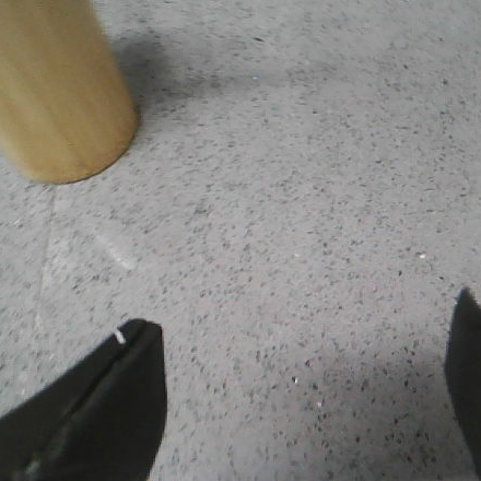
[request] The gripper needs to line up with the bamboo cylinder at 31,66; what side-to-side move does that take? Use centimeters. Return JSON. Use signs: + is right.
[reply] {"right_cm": -12.1}
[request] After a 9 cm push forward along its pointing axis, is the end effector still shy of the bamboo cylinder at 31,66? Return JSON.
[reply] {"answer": true}
